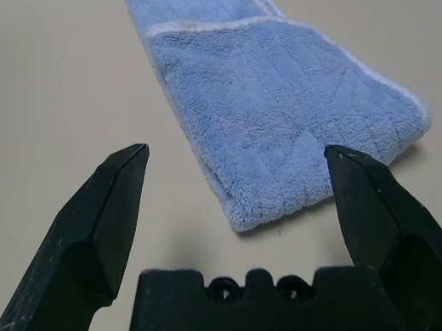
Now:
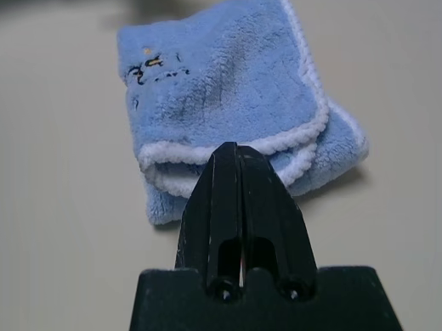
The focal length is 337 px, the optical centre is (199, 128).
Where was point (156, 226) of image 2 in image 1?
moved
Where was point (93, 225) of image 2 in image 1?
[70, 72]
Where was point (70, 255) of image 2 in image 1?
[53, 93]
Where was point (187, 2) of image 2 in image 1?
out of view
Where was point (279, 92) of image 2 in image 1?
moved
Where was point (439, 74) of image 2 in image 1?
out of view
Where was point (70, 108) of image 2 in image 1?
out of view
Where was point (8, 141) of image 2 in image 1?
out of view
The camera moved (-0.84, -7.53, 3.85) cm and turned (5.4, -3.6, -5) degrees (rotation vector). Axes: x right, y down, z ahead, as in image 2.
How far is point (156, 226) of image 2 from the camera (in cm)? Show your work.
Match in image 1: it moved, so can't triangulate
Depth by eye ≈ 18.7 cm
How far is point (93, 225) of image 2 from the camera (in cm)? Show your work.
Match in image 1: (70, 72)
Lens distortion: small
Without the rotation = (70, 72) rotated by (-5.4, 3.6, 5) degrees = (99, 95)
Disparity in y = 95 - 225 = -130 px
Pixels from centre = 95 - 128 = -33 px
Depth = (focal length · move down - pixels from centre · move ahead) / disparity = (337 · (-7.53) - (-33) · 3.85) / (-130) = (-2537.61 - (-127.05)) / (-130) = -2410.56 / (-130) = 18.5 cm
